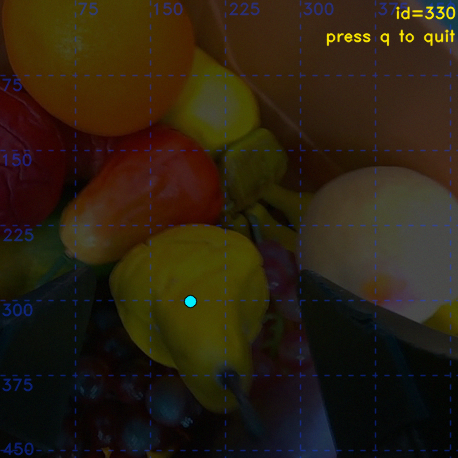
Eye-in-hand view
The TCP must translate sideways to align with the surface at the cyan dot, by 0.001 meters to the left.
